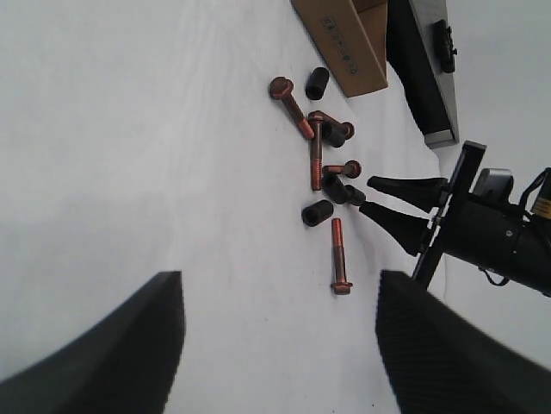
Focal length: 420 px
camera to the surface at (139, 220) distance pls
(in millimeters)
209 millimeters
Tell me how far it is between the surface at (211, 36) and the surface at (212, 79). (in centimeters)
3.1 centimeters
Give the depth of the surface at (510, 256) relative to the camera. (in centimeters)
35.7 centimeters
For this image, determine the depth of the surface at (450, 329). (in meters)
0.084 meters
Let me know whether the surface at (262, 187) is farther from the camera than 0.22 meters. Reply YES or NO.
YES
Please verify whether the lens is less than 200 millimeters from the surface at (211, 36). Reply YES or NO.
NO
